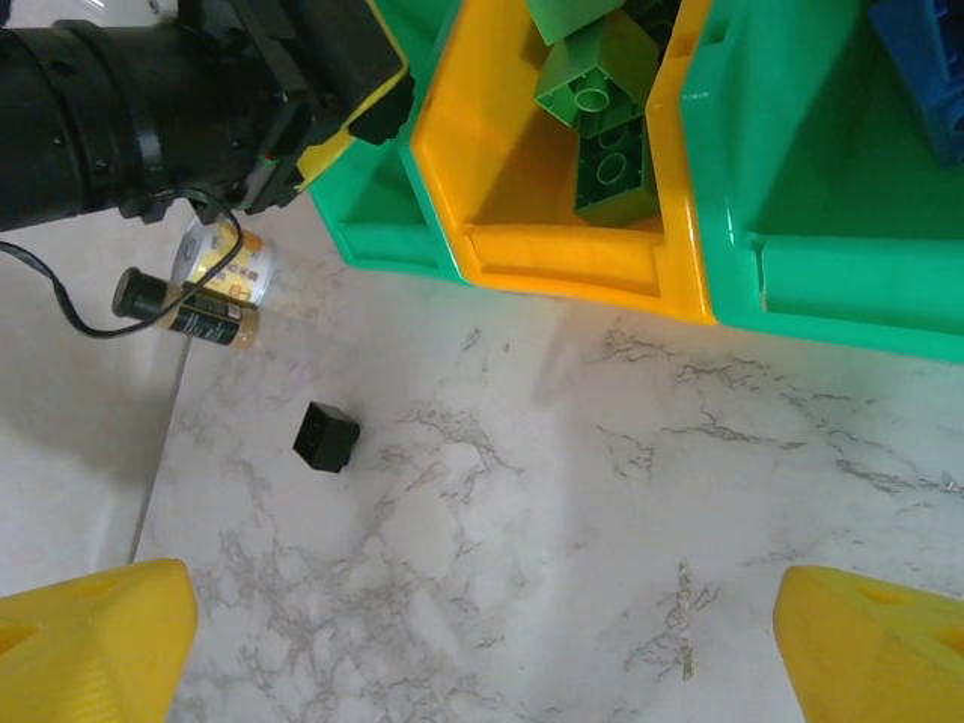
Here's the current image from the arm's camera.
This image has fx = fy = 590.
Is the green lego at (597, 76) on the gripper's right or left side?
right
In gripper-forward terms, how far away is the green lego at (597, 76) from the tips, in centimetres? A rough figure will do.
16 cm
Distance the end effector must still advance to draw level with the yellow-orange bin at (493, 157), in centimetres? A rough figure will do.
20 cm
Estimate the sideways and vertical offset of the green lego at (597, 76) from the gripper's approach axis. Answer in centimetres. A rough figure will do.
4 cm right, then 8 cm up
